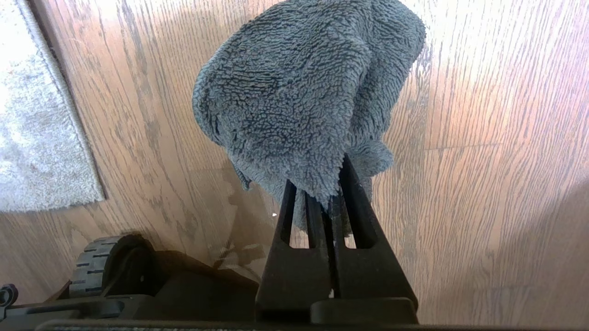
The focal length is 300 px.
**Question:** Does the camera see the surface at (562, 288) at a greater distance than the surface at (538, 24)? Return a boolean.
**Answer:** true

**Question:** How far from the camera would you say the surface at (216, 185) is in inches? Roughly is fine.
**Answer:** 19 inches

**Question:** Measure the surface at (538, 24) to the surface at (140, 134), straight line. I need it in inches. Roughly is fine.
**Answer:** 23 inches

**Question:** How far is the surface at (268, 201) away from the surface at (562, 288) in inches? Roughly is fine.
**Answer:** 24 inches

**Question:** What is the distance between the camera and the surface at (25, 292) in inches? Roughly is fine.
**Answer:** 23 inches

